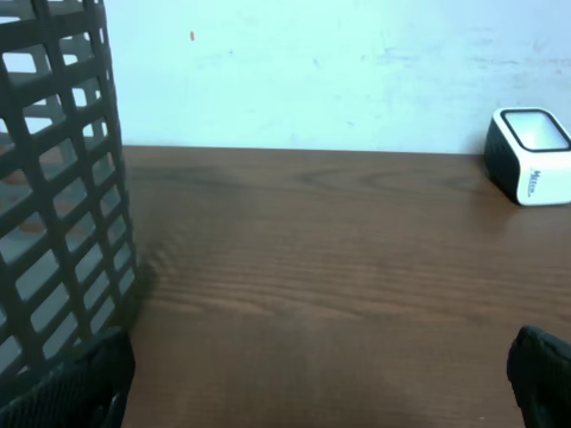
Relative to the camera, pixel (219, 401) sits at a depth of 259 millimeters.
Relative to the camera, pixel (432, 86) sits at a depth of 561 millimeters.
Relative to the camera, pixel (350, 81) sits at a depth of 569 millimeters.
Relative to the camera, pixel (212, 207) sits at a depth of 471 millimeters.
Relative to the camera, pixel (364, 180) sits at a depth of 523 millimeters.
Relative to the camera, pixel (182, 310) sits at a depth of 330 millimeters.
